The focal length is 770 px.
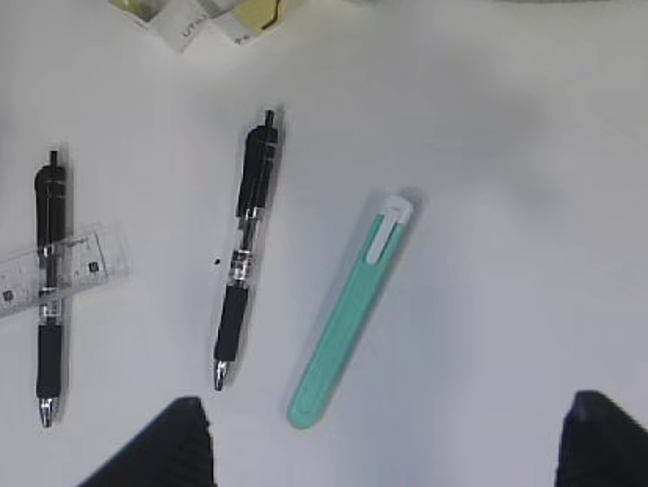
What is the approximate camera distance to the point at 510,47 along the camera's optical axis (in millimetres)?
387

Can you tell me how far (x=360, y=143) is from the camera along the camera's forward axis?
0.40 meters

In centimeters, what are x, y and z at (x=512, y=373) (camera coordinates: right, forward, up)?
(9.3, 37.3, -6.4)

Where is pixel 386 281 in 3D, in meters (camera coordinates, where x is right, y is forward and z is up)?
(0.032, 0.392, -0.020)

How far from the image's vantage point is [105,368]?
1.391ft

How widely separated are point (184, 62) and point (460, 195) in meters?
0.17

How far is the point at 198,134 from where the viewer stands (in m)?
0.42

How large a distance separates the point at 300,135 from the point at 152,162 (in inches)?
3.26

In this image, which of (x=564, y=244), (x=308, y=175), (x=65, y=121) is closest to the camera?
(x=564, y=244)

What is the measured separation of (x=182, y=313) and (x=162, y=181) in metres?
0.07

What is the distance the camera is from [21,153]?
445 millimetres

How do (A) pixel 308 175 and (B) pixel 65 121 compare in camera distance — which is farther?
(B) pixel 65 121

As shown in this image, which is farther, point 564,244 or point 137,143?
point 137,143

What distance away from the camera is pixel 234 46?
42.2 centimetres

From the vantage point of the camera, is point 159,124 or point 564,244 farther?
point 159,124

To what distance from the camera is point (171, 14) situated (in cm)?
42.7

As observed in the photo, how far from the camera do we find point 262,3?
40.1 centimetres

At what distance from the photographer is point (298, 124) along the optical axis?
1.344 feet

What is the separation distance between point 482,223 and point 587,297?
6.3 centimetres

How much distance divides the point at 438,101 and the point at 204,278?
15.4 centimetres

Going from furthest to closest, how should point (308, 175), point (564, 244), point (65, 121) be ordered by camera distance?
point (65, 121) → point (308, 175) → point (564, 244)

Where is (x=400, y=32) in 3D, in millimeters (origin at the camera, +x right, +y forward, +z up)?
(40, 401, 110)

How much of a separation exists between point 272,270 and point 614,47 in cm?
20.6
